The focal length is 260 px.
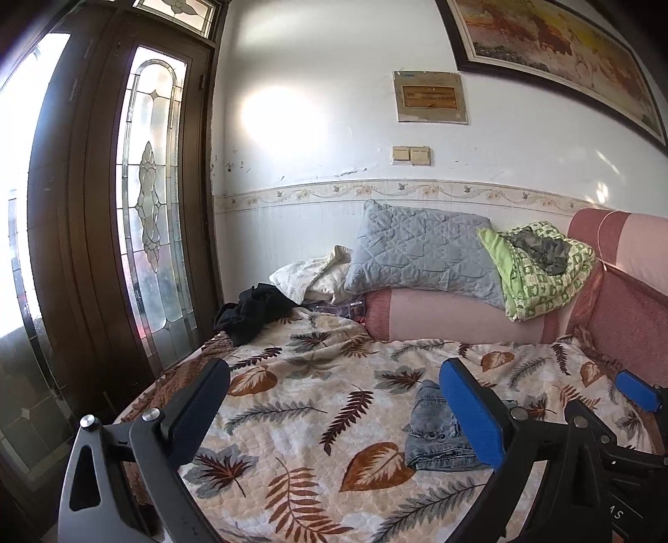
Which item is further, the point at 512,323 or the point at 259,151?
the point at 259,151

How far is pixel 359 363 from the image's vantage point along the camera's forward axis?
75.0cm

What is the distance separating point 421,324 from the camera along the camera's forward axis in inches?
34.24

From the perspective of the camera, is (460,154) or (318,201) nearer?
(460,154)

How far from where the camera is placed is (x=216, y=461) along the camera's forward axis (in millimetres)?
379

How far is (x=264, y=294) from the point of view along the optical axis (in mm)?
986

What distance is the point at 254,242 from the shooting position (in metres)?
1.336

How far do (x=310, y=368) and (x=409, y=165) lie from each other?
0.918 metres

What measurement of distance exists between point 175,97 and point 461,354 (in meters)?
1.697

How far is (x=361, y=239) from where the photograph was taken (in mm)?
966

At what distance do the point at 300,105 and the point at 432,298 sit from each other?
1.107 metres

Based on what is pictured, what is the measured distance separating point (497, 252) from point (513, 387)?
470mm

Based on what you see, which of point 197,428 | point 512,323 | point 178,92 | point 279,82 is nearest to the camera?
point 197,428

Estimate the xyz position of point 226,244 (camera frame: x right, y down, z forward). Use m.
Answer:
(-0.612, -0.247, 1.379)

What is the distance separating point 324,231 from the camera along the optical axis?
120.7cm

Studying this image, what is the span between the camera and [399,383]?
2.103 ft

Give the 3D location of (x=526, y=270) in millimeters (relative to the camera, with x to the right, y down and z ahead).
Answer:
(648, -57, 680)

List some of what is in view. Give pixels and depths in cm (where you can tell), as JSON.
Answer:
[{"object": "wooden glass door", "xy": [105, 251]}, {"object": "bedspread", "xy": [292, 418], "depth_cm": 51.9}, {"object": "pants", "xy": [434, 430], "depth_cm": 43.3}]
